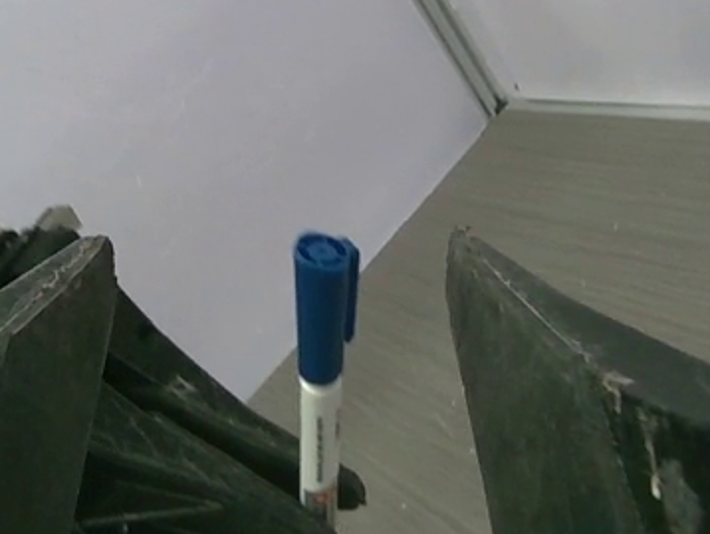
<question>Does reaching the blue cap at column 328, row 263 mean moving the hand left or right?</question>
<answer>Right.</answer>
